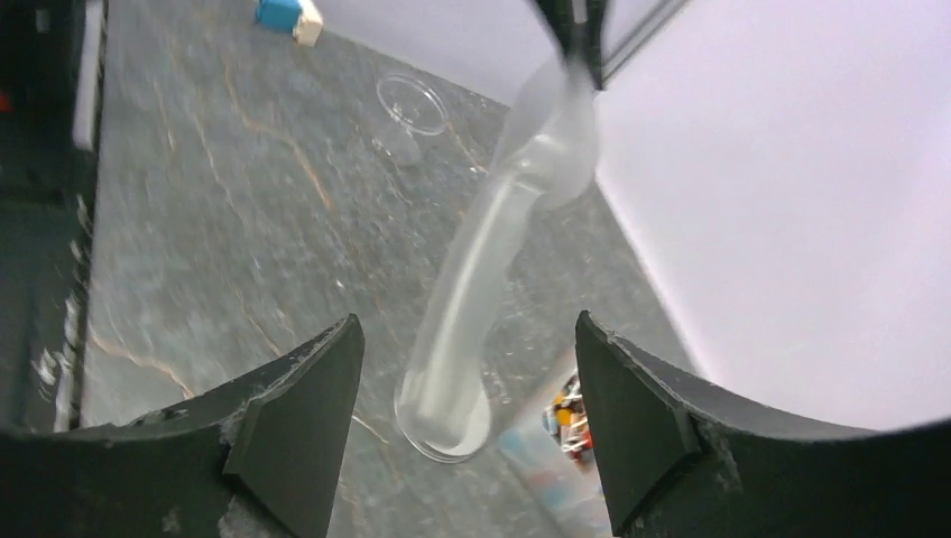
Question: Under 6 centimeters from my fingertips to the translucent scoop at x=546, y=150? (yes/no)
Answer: No.

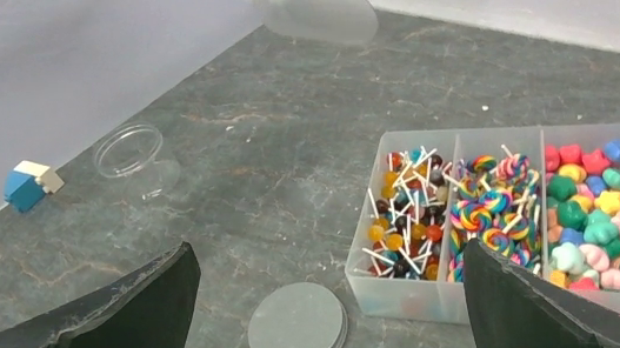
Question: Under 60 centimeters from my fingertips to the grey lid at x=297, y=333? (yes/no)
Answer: Yes.

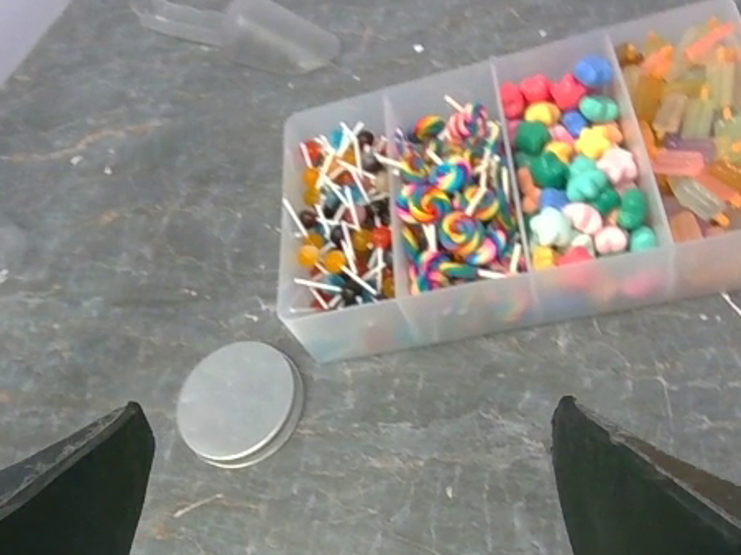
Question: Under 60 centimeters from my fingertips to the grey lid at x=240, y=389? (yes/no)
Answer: Yes.

